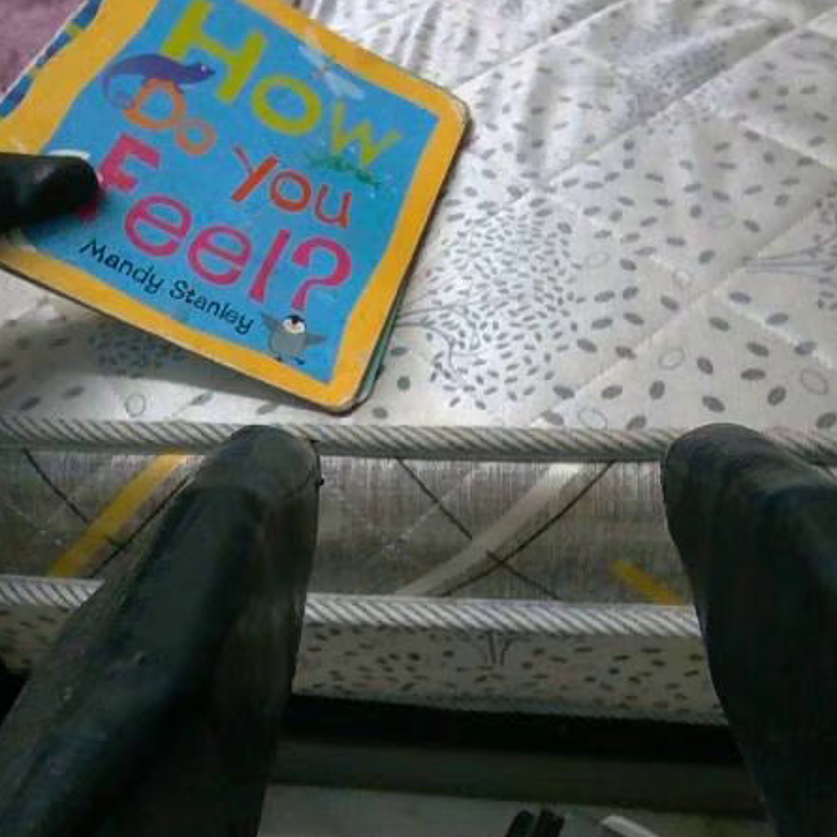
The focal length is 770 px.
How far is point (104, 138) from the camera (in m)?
0.30
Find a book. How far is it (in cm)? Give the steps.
Location: (273, 160)
Endpoints: (24, 75), (414, 247)
Size in pixels = √((414 - 24)² + (247 - 75)²) = 426 px
Real size ≈ 16.5 cm
Depth = focal length · real size / size in pixels = 770 · 16.5 / 426 = 29.8 cm
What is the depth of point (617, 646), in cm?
30.8
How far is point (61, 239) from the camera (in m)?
0.28
